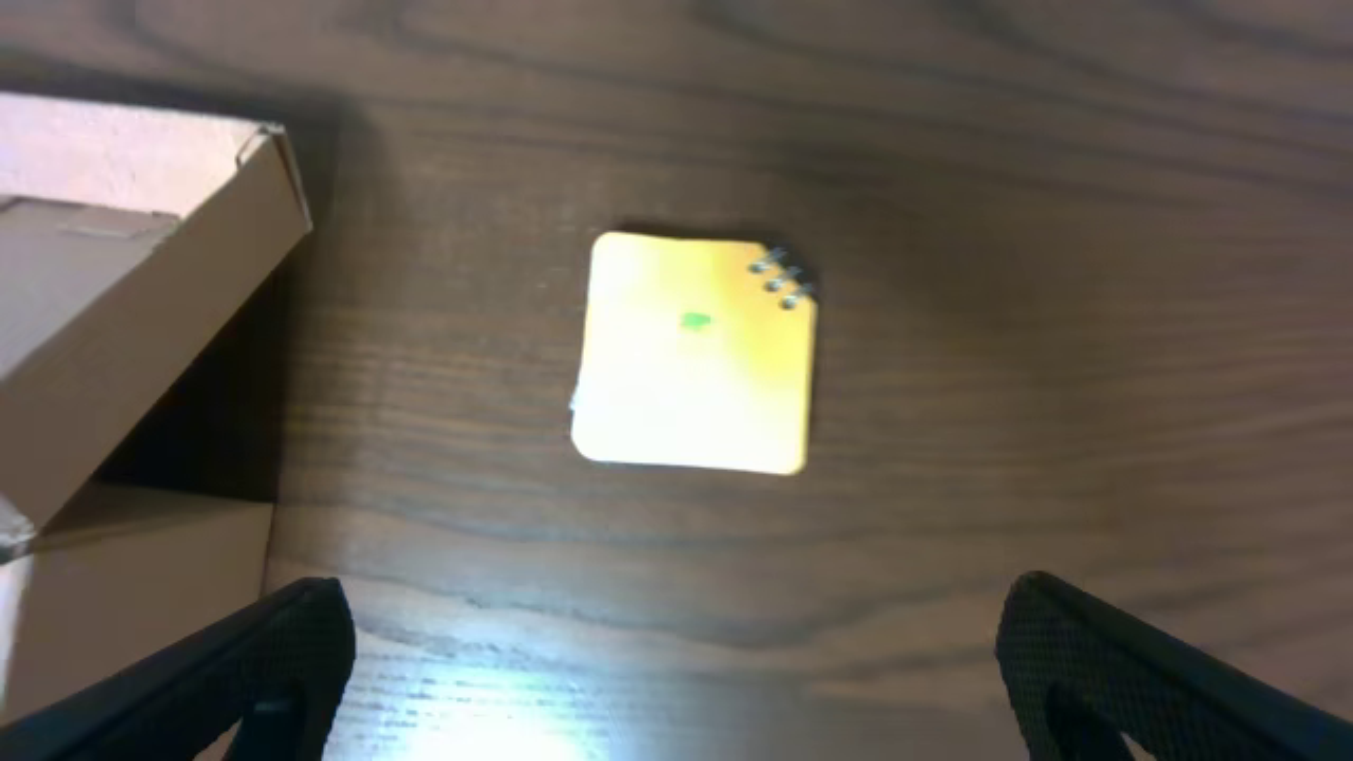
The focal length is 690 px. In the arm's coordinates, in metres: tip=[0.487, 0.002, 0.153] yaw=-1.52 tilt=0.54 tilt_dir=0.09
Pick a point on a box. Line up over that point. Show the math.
Box: pixel (153, 199)
Spot straight below the gripper: (682, 519)
Error right in the picture ≈ -0.195 m
Error up in the picture ≈ 0.116 m
Picture right, in the arm's axes = (cos(yaw), sin(yaw)) = (cos(-1.52), sin(-1.52)) = (0.051, -0.999)
Picture up, in the arm's axes = (-sin(yaw), cos(yaw)) = (0.999, 0.051)
Move = error right · picture right + error up · picture up = -0.195 · (0.051, -0.999) + 0.116 · (0.999, 0.051) = (0.106, 0.201) m
New position = tip + move = (0.487, 0.002) + (0.106, 0.201) = (0.593, 0.203) m
Distance to move = √(0.106² + 0.201²) = 0.227 m
Lined up before moving (within 0.02 m)? 0.227 ≥ 0.02, so no
